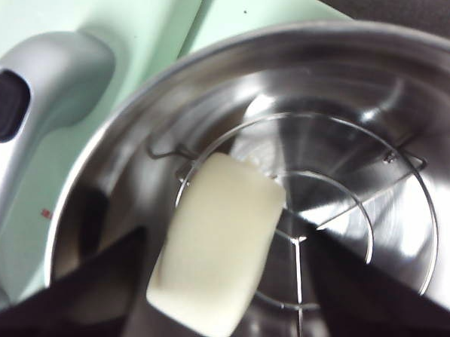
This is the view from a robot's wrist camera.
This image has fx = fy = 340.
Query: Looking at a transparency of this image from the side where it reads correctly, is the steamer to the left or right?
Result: right
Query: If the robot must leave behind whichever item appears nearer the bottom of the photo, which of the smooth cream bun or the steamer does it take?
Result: the steamer
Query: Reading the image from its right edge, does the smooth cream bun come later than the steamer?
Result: yes
